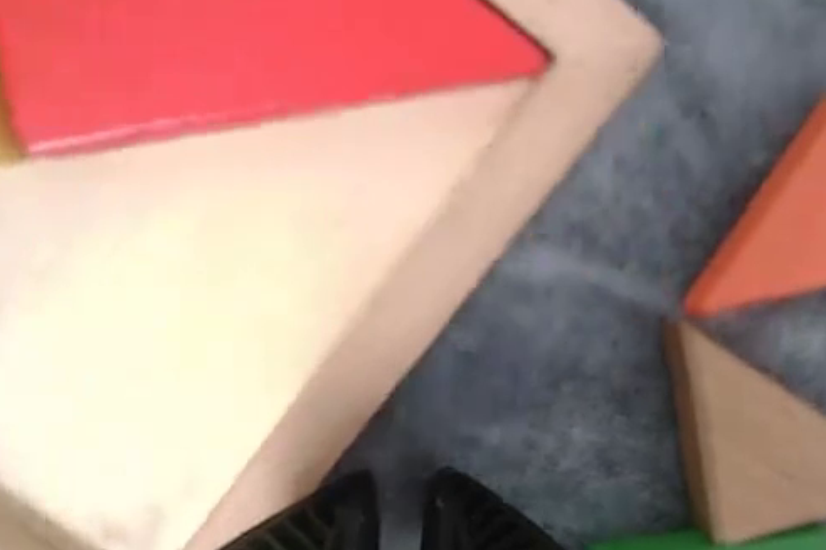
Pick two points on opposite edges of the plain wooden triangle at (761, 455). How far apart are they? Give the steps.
True size ≈ 2.5 cm
Edges: (708, 533), (800, 399)
Size in the image = √((800 - 708)² + (533 - 399)²) = 163 px
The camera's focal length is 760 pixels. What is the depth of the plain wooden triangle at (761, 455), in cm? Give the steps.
Depth = focal length × true size / size in the image = 760 × 2.5 / 163 = 11.7 cm
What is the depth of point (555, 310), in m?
0.120
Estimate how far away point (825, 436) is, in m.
0.117
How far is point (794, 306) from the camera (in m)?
0.120
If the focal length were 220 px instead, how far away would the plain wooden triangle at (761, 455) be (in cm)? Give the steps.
Depth = focal length × true size / size in the image = 220 × 2.5 / 163 = 3.4 cm
